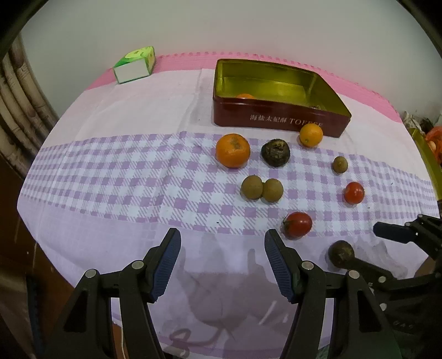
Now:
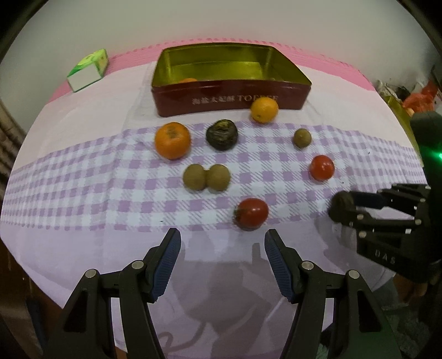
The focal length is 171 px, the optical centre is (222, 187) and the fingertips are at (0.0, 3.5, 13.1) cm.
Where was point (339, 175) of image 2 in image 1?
[366, 201]
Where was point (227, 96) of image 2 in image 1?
[281, 117]
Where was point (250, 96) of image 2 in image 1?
[300, 121]
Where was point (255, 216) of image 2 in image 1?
[301, 228]
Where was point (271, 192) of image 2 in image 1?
[312, 209]
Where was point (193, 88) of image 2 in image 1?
[252, 105]
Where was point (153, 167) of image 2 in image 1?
[211, 172]
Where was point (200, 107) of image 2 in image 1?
[255, 123]
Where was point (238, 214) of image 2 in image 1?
[287, 224]
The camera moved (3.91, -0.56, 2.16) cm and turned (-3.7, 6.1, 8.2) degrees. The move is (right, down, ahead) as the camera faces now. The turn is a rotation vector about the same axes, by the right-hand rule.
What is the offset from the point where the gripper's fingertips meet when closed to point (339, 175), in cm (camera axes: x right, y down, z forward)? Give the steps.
In image 1: (366, 201)
Lens distortion: too large to triangulate
Depth by eye ≈ 18.9 cm
Right of the camera ≈ 15.7 cm
Down from the camera ≈ -1.6 cm
Offset = (right, down, depth) - fingertips = (15.7, -1.6, 18.9) - (0.0, 3.5, 13.1) = (15.7, -5.1, 5.8) cm
Is that point where the fingertips would close? no
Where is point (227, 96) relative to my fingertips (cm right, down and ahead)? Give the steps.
In image 1: (281, 117)
Lens distortion: too large to triangulate
Depth by eye ≈ 20.4 cm
Right of the camera ≈ 0.7 cm
Down from the camera ≈ -12.1 cm
Offset = (right, down, depth) - fingertips = (0.7, -12.1, 20.4) - (0.0, 3.5, 13.1) = (0.7, -15.6, 7.3) cm
Is that point where the fingertips would close? no
